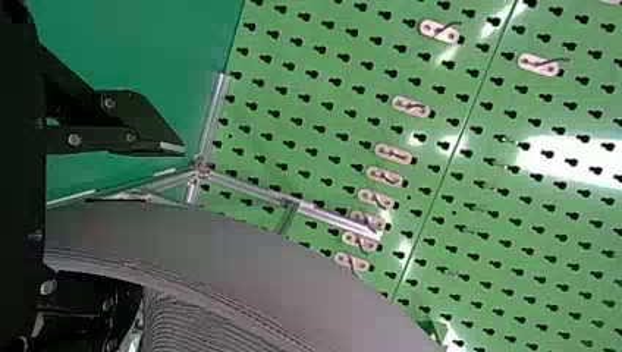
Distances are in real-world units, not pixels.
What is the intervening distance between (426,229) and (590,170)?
0.354 m

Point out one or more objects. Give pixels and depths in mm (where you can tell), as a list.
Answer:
- wheel (220, 248)
- metal stand (330, 217): 660 mm

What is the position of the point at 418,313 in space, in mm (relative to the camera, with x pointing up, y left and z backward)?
(-298, -240, -696)

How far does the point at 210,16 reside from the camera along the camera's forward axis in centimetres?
52.7

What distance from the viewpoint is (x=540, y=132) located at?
0.620 meters

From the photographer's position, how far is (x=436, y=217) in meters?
0.682

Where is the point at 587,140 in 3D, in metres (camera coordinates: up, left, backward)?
(0.076, -0.551, -0.623)

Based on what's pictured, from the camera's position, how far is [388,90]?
24.82 inches

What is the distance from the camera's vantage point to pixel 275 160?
670mm

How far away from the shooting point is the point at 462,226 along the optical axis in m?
0.679

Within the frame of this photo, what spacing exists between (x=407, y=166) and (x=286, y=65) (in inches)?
12.72

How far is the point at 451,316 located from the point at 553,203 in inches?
12.58

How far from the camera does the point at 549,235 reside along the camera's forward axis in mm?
649

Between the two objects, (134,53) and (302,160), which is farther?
(302,160)

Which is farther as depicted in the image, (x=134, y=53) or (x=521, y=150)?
(x=521, y=150)

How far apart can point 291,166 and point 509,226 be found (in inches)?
18.56

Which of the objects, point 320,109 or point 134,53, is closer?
point 134,53

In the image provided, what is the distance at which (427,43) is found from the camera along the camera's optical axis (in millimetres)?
611
